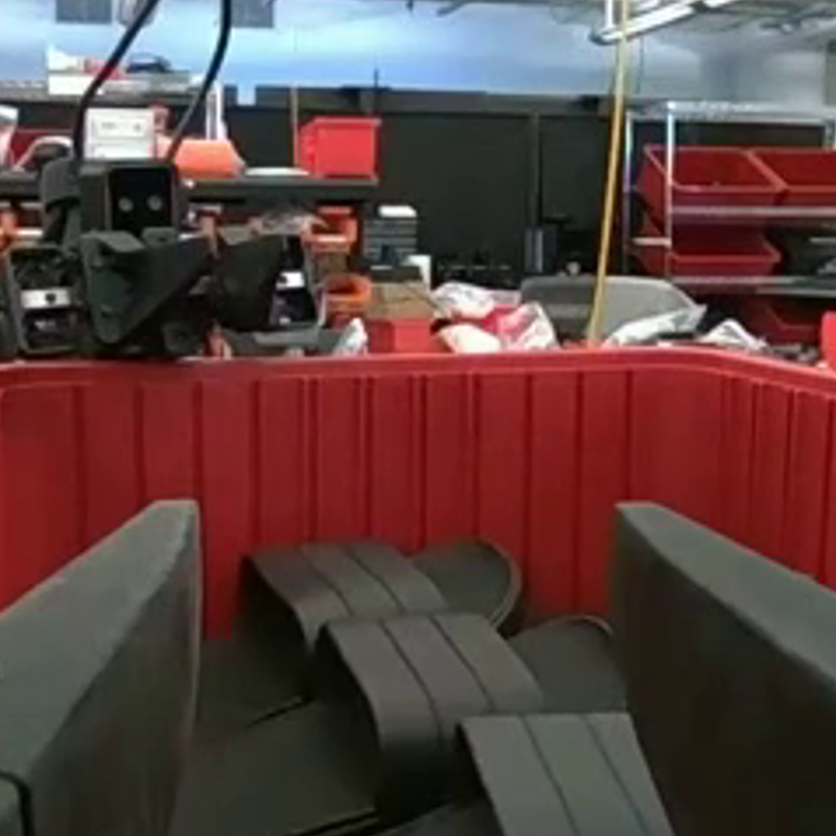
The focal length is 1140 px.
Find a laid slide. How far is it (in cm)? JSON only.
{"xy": [330, 771], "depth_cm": 45.1}
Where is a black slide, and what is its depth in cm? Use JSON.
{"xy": [313, 585], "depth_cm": 54.2}
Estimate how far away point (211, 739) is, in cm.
49.7
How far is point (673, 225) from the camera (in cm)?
459.5
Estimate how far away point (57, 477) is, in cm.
58.9
